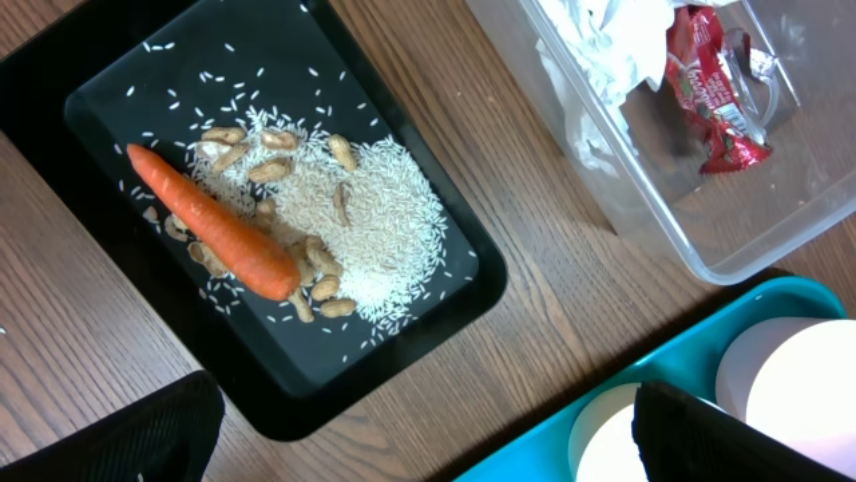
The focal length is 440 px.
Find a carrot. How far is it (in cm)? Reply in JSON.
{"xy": [260, 263], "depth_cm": 25.8}
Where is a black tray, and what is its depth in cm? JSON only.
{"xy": [289, 399], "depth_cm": 30.4}
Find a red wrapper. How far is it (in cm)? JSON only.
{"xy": [732, 134], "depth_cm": 24.3}
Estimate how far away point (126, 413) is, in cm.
7.1
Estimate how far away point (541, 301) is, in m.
0.312
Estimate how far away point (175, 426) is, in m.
0.078
